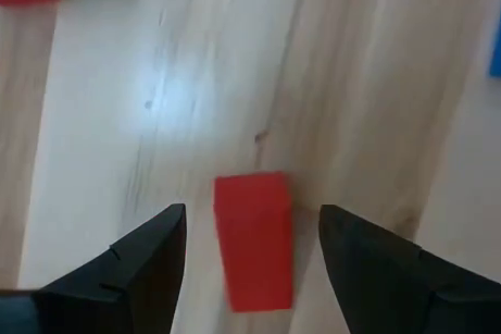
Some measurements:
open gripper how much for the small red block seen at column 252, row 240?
2.8 centimeters.
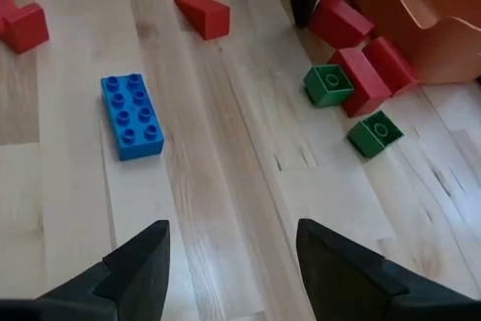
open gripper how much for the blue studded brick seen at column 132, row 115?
3.3 centimeters.
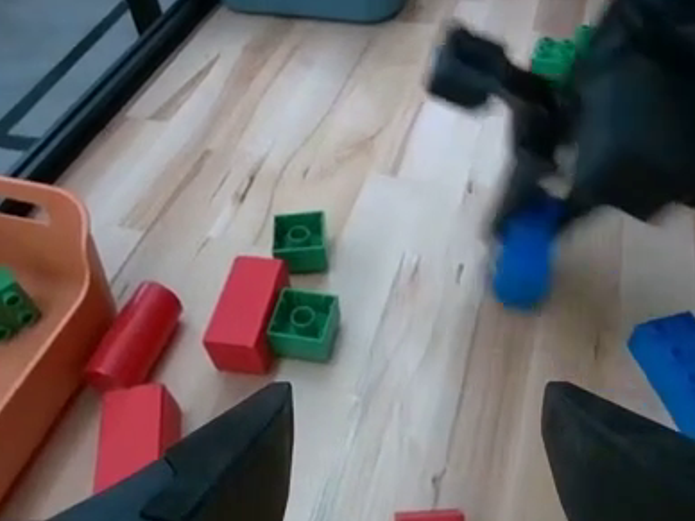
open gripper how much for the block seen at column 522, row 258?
3.1 centimeters.
